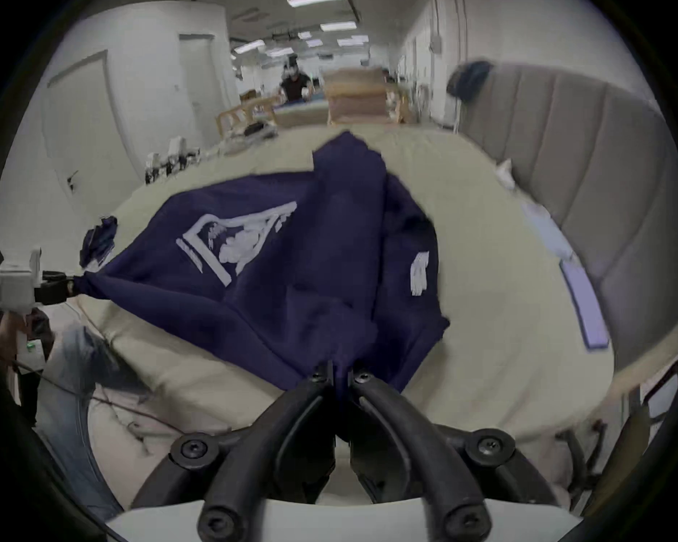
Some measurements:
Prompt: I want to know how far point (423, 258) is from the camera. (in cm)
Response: Approximately 21.0 cm.

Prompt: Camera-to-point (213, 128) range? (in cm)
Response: That's 235.0 cm.

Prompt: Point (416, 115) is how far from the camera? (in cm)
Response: 151.0 cm.

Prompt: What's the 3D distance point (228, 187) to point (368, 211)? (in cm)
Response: The distance is about 30.8 cm.

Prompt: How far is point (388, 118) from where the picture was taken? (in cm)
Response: That's 110.3 cm.

